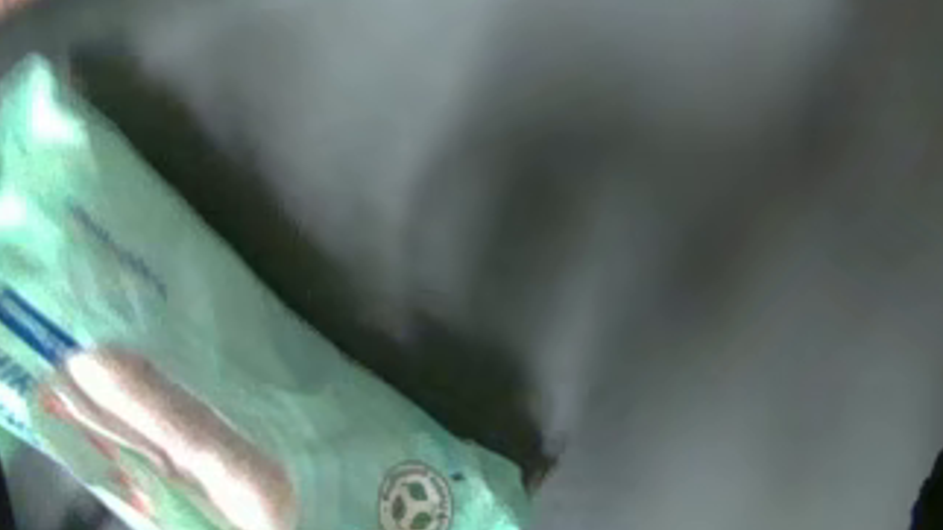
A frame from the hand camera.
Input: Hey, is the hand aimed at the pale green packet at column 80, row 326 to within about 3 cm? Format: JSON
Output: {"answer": false}
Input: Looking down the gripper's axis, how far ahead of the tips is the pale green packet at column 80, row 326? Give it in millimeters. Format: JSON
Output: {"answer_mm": 53}
